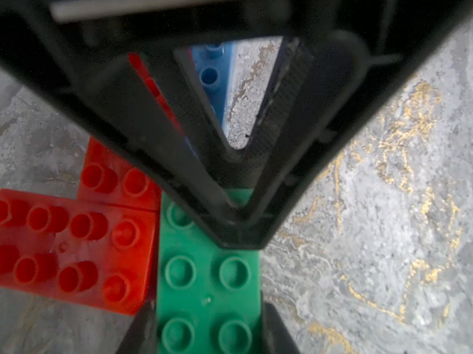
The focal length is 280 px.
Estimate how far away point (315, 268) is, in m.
0.12
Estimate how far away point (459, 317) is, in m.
0.11
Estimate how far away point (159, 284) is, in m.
0.09
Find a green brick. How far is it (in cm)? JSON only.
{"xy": [209, 299], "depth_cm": 8.5}
